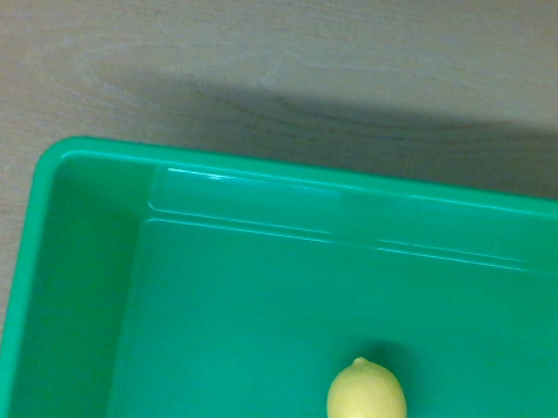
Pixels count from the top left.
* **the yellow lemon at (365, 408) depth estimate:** 19.4in.
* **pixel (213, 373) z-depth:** 21.8in.
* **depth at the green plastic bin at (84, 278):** 19.6in.
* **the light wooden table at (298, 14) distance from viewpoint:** 22.8in.
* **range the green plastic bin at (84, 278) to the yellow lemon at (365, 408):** 7.8in.
